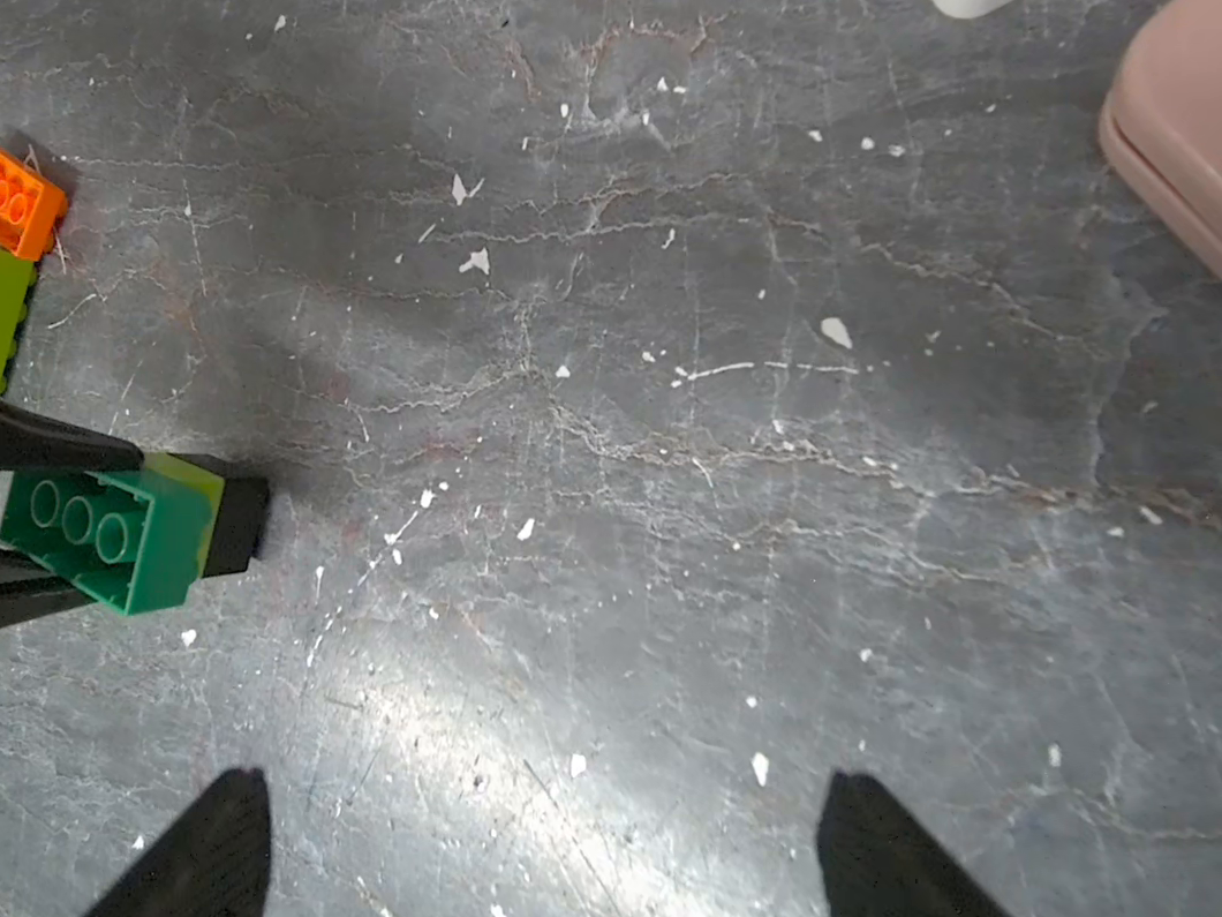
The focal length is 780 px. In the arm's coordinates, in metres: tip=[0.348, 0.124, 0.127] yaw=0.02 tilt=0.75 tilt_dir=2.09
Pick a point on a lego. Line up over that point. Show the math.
Lego: at (16, 205)
Spot straight below the gripper: (749, 652)
Offset right in the image: about -0.312 m
Offset up in the image: about 0.155 m
Image right, in the arm's axes = (cos(yaw), sin(yaw)) = (cos(0.02), sin(0.02)) = (1.000, 0.020)
Image up, in the arm's axes = (-sin(yaw), cos(yaw)) = (-0.020, 1.000)
Move = offset right * image right + offset up * image up = -0.312 * (1.000, 0.020) + 0.155 * (-0.020, 1.000) = (-0.315, 0.149) m
Goal = tip + move = (0.348, 0.124) + (-0.315, 0.149) = (0.033, 0.273) m
Distance to move = sqrt((-0.315)^2 + 0.149^2) = 0.348 m
Lined up already (within 0.02 m)? 0.348 >= 0.02, so no
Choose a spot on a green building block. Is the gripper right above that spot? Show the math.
Green building block: at (117, 532)
Spot straight below the gripper: (749, 652)
Offset right in the image: about -0.174 m
Offset up in the image: about 0.026 m
Image right, in the arm's axes = (cos(yaw), sin(yaw)) = (cos(0.02), sin(0.02)) = (1.000, 0.020)
Image up, in the arm's axes = (-sin(yaw), cos(yaw)) = (-0.020, 1.000)
Move = offset right * image right + offset up * image up = -0.174 * (1.000, 0.020) + 0.026 * (-0.020, 1.000) = (-0.175, 0.023) m
Goal = tip + move = (0.348, 0.124) + (-0.175, 0.023) = (0.173, 0.147) m
Distance to move = sqrt((-0.175)^2 + 0.023^2) = 0.177 m
Lined up (within 0.02 m)? 0.177 >= 0.02, so no
